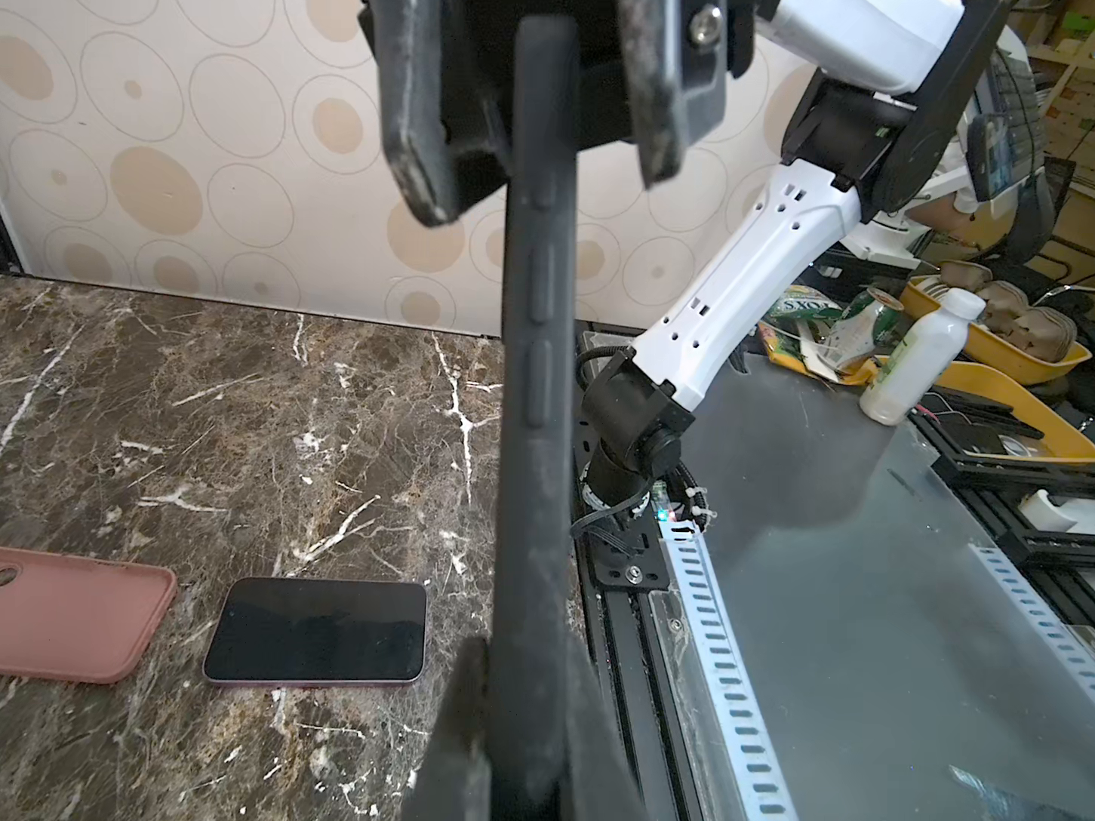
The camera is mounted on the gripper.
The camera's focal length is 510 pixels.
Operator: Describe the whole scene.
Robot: A gripper holds a dark case in the middle of the view, with a phone and a pink case on a brown marbled surface to the left. A white and black robot arm stands on a metal rail beside a grey work surface. Behind them are a wall patterned with circles and, on the right, a white bottle and yellow trays full of assorted items.
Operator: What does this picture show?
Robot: A robot gripper holds a dark phone case edge-on above a brown marbled surface, where a phone and a pink case are lying, with a white and black robot arm nearby.
Operator: In the real world, how long is the bare phone at (x=318, y=629)? [cm] Leave out the unit.
Robot: 14.6
Operator: The black phone case at (x=537, y=389) vs the bare phone at (x=318, y=629), which is nearer the lens?
Robot: black phone case
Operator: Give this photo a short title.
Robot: Robot gripper holding a phone case
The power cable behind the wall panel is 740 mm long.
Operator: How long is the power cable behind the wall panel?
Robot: The power cable is 740 mm long.
